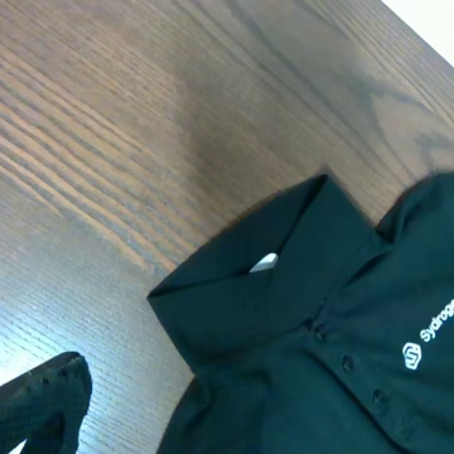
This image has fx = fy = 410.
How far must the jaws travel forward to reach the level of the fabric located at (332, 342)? 20.8 centimeters.
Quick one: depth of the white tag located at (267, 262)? 35.1 centimeters.
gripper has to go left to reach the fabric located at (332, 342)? No.
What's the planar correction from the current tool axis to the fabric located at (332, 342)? Right by 4.3 centimeters; down by 17.6 centimeters.
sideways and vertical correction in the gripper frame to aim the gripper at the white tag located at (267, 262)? Left by 1.3 centimeters; down by 10.9 centimeters.
